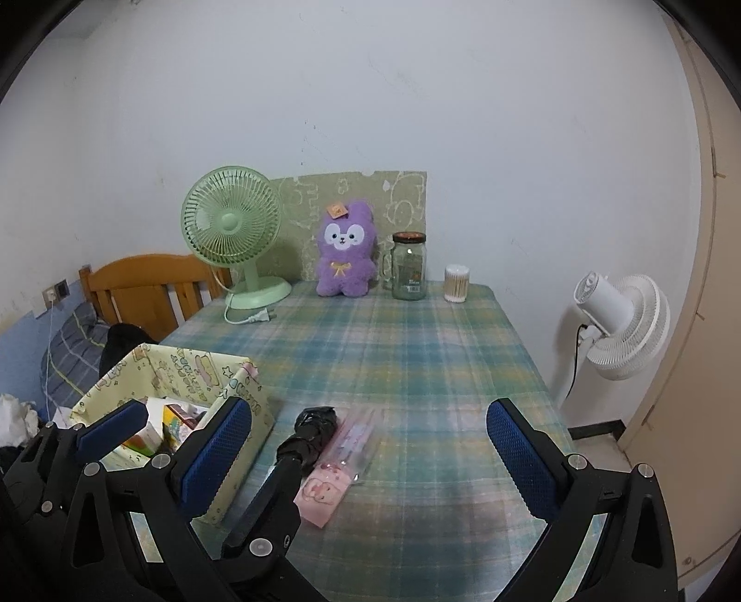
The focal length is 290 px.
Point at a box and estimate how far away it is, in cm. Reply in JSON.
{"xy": [204, 379], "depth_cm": 29.2}
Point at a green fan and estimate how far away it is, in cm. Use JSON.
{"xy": [230, 216], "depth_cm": 47.9}
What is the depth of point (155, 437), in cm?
20.0
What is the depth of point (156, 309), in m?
0.840
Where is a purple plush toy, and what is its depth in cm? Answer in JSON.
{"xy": [346, 241], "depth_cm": 61.1}
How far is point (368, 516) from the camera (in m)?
0.213
